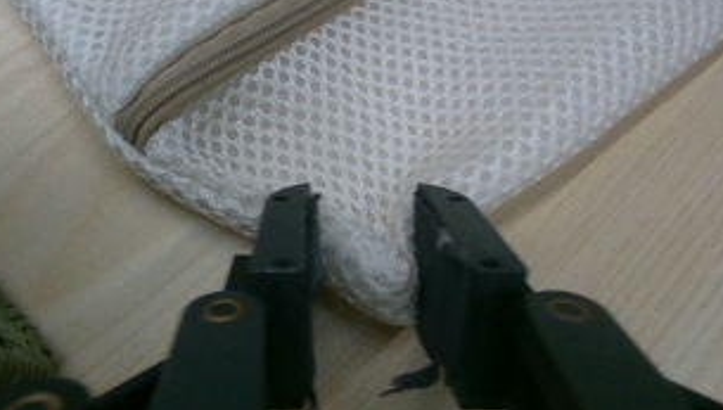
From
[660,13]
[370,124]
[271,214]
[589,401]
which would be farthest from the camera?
[660,13]

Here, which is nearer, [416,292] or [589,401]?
[589,401]

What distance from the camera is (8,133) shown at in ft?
0.384

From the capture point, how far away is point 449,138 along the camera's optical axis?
0.107 metres

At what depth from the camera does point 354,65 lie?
112 millimetres

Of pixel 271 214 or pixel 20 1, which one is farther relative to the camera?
pixel 20 1

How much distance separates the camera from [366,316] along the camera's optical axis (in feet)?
0.325

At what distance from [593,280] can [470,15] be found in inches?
2.66

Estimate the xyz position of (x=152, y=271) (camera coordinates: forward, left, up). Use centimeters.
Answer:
(10.9, 4.5, -1.4)

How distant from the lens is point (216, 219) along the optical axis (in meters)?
0.098

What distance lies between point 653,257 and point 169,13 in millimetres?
118

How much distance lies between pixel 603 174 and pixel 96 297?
0.118 meters

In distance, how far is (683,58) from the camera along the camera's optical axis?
135 mm

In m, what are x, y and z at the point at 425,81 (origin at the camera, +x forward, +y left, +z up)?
(0.114, -0.014, 0.027)

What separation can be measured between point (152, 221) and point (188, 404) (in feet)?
0.219

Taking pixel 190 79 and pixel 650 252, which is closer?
pixel 190 79

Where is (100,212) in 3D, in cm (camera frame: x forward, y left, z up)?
(11.2, 5.9, -0.2)

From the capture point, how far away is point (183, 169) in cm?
9.7

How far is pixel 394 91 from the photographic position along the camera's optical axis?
0.112 m

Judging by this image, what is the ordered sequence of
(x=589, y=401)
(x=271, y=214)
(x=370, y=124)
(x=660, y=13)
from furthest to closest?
(x=660, y=13)
(x=370, y=124)
(x=271, y=214)
(x=589, y=401)

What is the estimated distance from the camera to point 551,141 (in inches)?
4.74

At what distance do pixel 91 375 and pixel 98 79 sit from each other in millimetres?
60

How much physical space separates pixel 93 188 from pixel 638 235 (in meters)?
0.125
